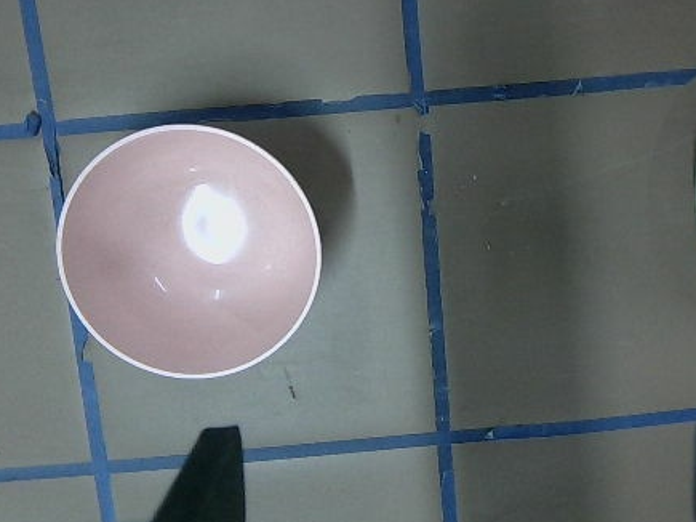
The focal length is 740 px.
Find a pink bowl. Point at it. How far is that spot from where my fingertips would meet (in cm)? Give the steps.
Where the fingertips would meet: at (463, 442), depth ≈ 16.0 cm
Pink bowl: at (189, 234), depth ≈ 47.7 cm
Forward = object depth - fingertip depth = 47.7 - 16.0 = 31.7 cm
Right of the fingertips ≈ -15.3 cm
Down from the fingertips ≈ -1.9 cm
Distance = √(forward² + right² + down²) = √(31.7² + (-15.3)² + (-1.9)²) = 35.3 cm
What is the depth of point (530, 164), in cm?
48.7
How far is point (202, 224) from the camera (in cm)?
47.7
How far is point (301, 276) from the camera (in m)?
0.447
